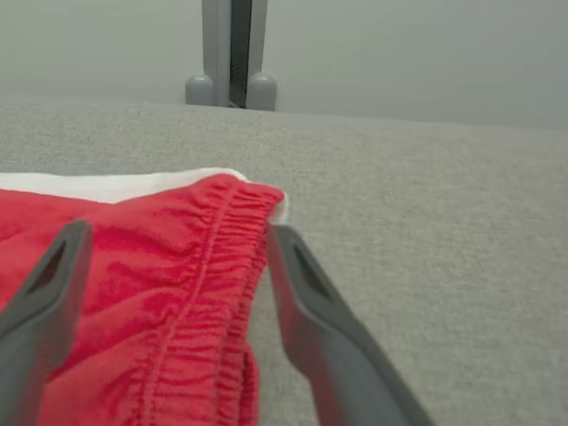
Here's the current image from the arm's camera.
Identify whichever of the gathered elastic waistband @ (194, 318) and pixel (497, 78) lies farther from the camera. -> pixel (497, 78)
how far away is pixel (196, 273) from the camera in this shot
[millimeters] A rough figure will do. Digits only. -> 134
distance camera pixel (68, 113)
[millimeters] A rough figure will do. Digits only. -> 293
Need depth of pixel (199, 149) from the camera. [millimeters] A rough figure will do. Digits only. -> 262
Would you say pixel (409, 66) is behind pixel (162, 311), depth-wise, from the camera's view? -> Yep
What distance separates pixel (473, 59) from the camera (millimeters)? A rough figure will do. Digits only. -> 583
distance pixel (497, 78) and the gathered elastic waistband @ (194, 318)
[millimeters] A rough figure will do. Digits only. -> 584
